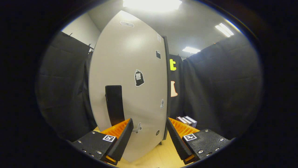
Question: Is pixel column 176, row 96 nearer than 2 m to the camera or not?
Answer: Yes

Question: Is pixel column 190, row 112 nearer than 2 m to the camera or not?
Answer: Yes

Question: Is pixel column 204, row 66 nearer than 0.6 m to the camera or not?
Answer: No

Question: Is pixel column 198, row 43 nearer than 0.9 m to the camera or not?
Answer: No

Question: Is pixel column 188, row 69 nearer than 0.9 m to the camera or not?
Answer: No

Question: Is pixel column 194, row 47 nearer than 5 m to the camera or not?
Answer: Yes

